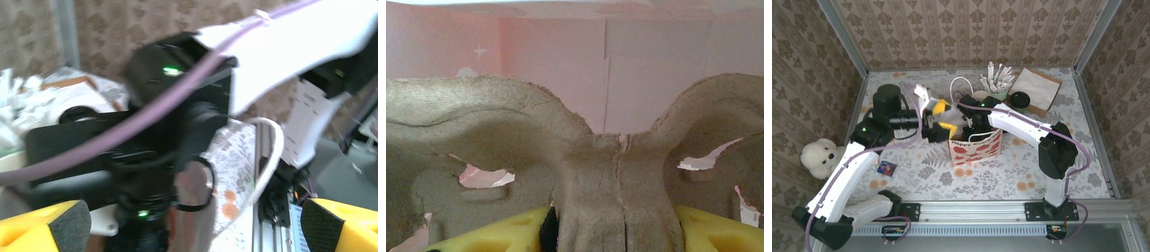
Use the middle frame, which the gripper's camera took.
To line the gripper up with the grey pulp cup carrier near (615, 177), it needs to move 0.1 centimetres to the right.
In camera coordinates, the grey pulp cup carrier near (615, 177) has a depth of 7.3 centimetres.
